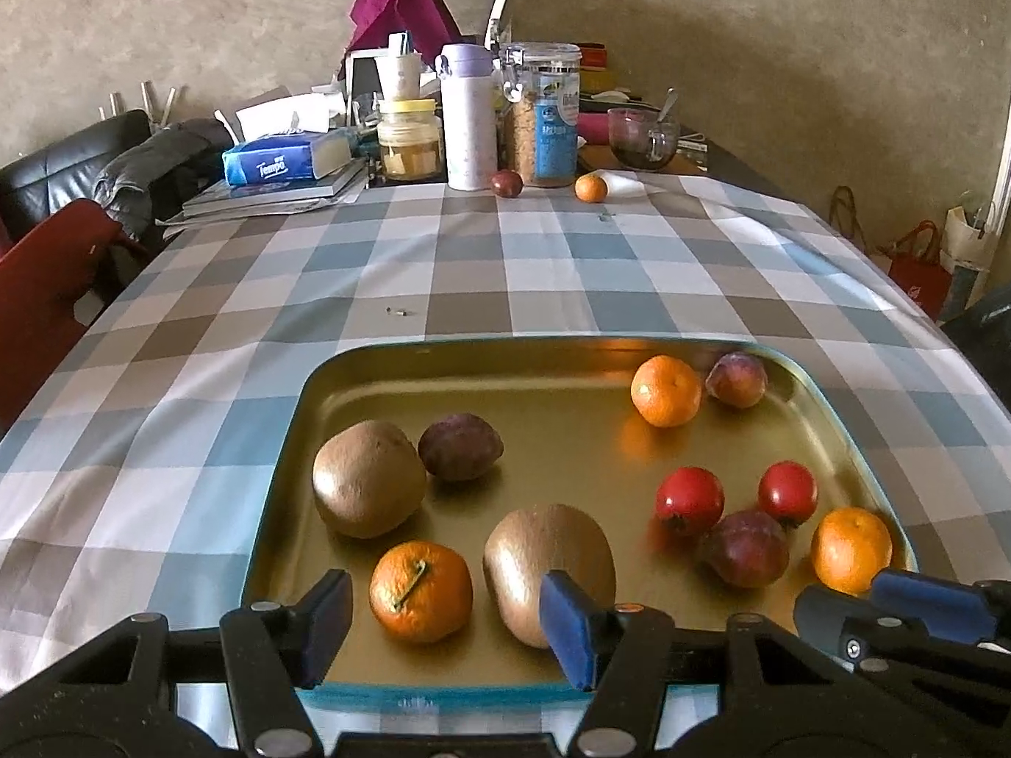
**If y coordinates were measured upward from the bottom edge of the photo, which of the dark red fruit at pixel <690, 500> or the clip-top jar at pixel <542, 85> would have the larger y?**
the clip-top jar

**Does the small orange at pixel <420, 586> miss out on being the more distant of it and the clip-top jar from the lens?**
yes

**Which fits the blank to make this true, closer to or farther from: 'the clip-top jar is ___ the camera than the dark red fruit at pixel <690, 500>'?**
farther from

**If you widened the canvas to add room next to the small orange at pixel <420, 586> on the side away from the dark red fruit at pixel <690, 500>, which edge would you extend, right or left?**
left

